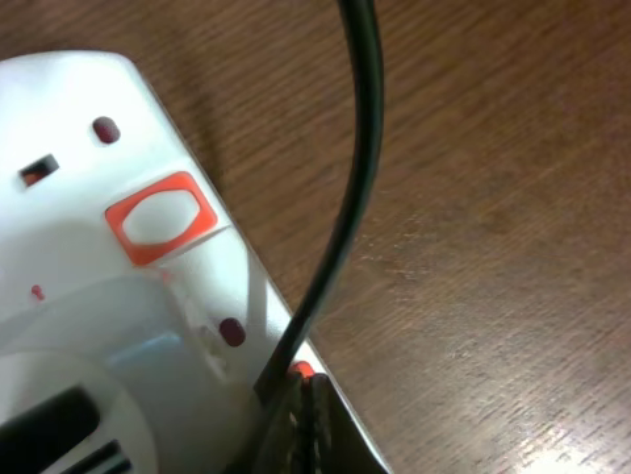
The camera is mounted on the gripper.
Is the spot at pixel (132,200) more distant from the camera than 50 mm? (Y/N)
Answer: Y
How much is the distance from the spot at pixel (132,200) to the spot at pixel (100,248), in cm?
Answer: 1.3
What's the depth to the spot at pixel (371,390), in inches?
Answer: 4.9
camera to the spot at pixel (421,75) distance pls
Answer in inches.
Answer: 5.1
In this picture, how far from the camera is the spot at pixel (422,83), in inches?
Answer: 5.1
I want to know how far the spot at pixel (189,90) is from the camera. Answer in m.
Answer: 0.124
